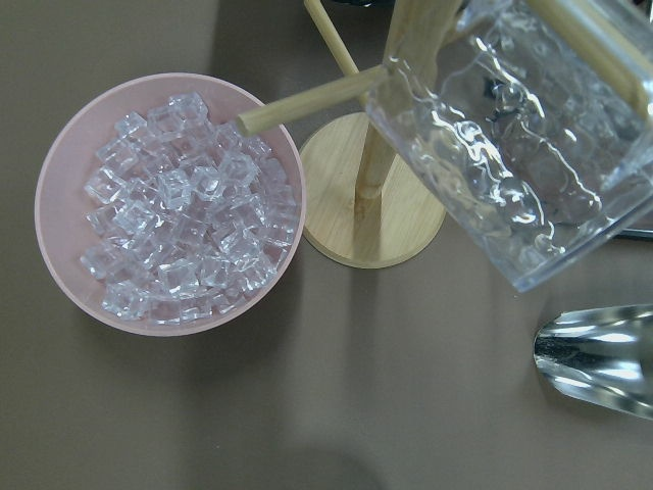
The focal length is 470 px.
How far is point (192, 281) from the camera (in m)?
0.37
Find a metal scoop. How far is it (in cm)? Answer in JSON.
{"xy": [593, 352], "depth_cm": 40.7}
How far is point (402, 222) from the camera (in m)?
0.44
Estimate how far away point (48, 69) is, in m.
0.46
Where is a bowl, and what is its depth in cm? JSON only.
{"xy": [62, 203], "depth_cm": 36.8}
